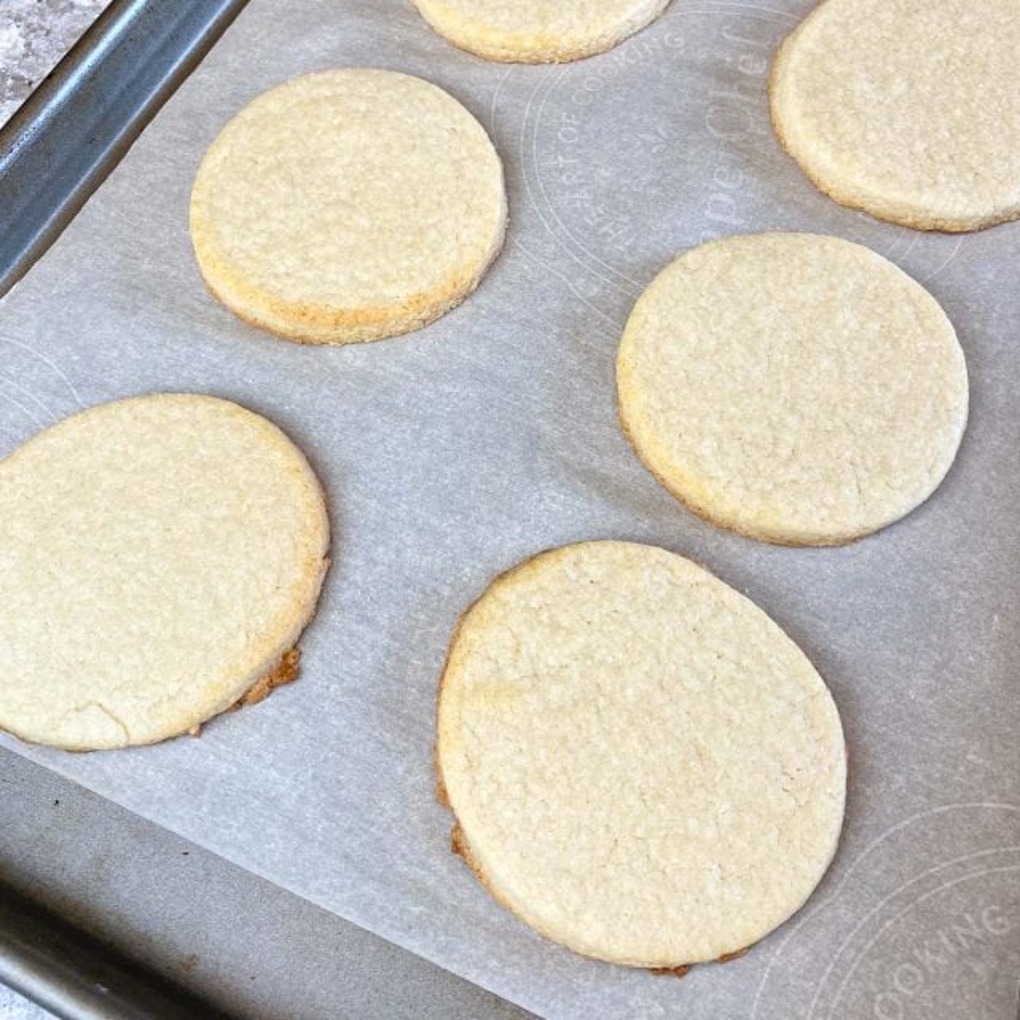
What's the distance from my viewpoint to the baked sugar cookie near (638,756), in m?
I'd say 0.282 m.
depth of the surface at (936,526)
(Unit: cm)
Roughly 30.4 cm from the viewpoint.
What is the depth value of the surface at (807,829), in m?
The camera is 0.277 m from the surface at (807,829).
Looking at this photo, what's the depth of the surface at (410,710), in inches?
11.5 in, roughly.
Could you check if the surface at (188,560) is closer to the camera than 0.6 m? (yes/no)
Yes
